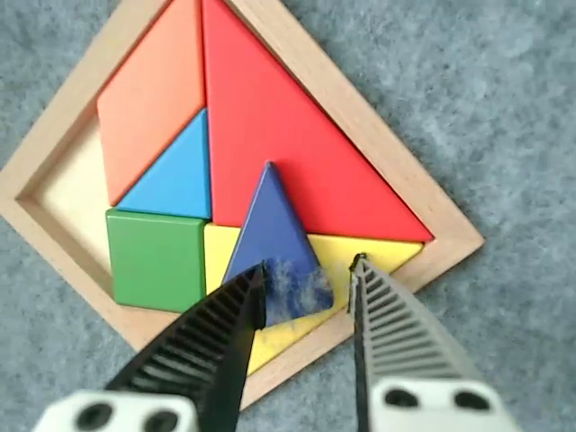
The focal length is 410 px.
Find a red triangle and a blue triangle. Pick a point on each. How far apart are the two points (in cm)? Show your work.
Red triangle: at (263, 117), depth ~ 11.8 cm
Blue triangle: at (273, 238), depth ~ 12.3 cm
Offset in the image plane ~ 3.5 cm
Depth offset = 12.3 - 11.8 = 0.5 cm
Straight-line distance = sqrt(offset in the image plane**2 + depth offset**2) = sqrt(3.5**2 + 0.5**2) = 3.5 cm
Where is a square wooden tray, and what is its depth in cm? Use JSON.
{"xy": [58, 150], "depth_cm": 13.9}
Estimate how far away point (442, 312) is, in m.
0.133
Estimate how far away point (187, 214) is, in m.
0.131
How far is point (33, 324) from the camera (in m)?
0.170
